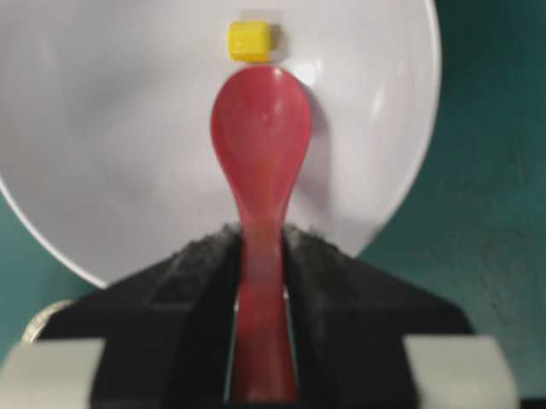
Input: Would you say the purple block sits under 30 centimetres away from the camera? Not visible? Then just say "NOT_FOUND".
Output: NOT_FOUND
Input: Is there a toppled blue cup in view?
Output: Nope.
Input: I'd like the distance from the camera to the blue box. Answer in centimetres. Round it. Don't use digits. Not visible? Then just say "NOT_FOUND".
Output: NOT_FOUND
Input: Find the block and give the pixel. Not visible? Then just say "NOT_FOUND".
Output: (x=248, y=41)
